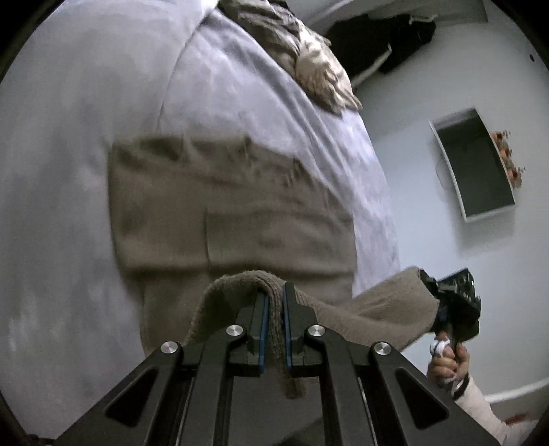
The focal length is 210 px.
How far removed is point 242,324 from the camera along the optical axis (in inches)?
3.14

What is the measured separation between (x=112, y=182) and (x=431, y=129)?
169.9 cm

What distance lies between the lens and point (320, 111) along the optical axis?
572 mm

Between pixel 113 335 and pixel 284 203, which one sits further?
pixel 284 203

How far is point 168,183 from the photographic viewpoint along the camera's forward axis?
245 mm

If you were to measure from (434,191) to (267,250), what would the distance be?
53.62 inches

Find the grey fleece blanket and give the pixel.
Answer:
(69, 165)

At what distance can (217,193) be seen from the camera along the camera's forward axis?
29.6 cm

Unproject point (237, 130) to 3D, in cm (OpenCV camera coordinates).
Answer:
(-7.0, -17.9, 34.4)

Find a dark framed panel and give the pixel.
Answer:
(477, 168)

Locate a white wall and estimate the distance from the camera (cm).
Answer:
[429,192], 114.6 cm

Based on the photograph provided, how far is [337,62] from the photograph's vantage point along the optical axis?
2.650 ft

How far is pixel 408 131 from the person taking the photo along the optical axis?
4.022 feet

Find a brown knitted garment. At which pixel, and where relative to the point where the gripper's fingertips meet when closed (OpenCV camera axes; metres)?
(220,213), offset (-0.080, -0.059, 0.161)

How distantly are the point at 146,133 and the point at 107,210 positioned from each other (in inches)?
4.75

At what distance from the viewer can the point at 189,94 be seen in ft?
0.94

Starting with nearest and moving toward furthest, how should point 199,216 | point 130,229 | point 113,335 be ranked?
point 113,335, point 130,229, point 199,216

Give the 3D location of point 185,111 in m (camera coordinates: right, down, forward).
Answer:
(-0.147, -0.191, 0.278)

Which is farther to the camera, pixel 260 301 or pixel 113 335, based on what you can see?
pixel 113 335

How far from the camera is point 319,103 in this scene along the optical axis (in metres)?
0.58

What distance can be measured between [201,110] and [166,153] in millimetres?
111
